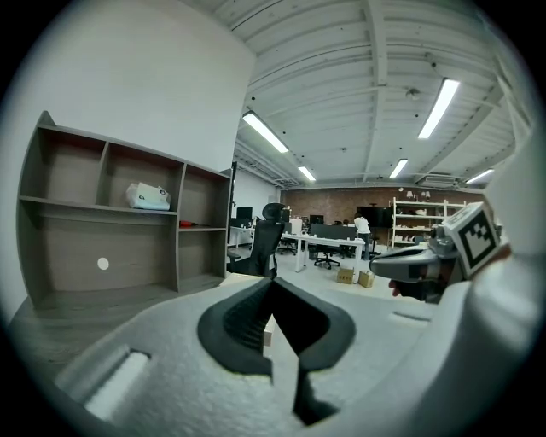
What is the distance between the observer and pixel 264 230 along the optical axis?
1.21m

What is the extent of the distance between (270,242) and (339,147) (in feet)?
9.19

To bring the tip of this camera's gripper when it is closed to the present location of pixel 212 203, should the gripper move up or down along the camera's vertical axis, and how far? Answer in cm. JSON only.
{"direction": "up", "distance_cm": 12.2}

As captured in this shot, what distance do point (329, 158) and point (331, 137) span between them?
949mm

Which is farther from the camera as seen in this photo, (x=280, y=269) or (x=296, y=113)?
(x=280, y=269)

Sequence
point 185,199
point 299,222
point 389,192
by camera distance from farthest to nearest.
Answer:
point 389,192 > point 299,222 > point 185,199

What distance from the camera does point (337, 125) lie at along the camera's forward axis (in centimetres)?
198.1

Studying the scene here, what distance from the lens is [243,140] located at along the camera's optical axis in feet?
8.56

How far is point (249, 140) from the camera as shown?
2679 mm

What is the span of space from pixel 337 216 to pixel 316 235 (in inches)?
104.18

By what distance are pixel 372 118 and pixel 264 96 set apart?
5.947 feet

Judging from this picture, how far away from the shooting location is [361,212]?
3.97m

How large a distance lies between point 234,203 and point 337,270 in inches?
123.72

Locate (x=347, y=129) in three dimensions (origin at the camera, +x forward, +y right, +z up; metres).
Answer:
(2.012, 1.413, 1.657)

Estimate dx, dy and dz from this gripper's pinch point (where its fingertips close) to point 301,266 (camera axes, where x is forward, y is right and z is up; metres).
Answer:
(2.655, 0.614, -1.106)

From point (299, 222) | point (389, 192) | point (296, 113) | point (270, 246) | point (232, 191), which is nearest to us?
point (270, 246)

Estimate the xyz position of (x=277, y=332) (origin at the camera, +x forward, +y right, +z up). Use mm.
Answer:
(287, 10, -327)

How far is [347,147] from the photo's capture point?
2599 millimetres

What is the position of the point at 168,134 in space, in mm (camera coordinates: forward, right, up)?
(450, -500, 385)

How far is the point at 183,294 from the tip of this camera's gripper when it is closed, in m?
0.56

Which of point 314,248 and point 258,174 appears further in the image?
point 258,174

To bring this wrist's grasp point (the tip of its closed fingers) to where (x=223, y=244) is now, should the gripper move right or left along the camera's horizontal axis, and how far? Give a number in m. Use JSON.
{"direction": "left", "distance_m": 0.277}

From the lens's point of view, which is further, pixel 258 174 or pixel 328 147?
pixel 258 174

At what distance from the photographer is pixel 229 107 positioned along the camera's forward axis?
72.0cm

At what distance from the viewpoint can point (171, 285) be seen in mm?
450

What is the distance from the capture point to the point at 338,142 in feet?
8.11

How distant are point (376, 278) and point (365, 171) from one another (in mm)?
3094
